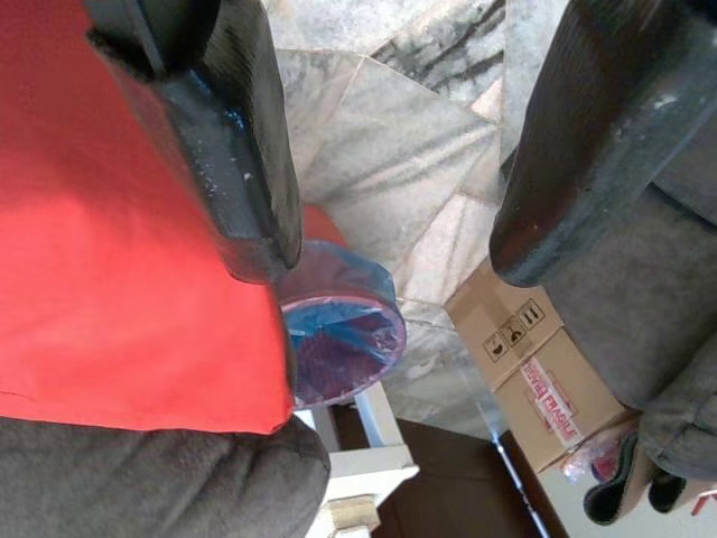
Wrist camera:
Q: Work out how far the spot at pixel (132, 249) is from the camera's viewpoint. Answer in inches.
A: 6.6 in from the camera.
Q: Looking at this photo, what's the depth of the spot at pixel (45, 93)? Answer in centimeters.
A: It's roughly 17.5 cm from the lens.
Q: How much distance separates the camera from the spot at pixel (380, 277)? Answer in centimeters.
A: 63.9 cm or so.
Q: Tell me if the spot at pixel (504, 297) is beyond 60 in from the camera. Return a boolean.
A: false
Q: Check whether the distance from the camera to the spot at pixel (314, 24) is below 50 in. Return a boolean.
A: true
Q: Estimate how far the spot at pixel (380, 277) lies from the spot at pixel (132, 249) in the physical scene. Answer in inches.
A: roughly 19.1 in
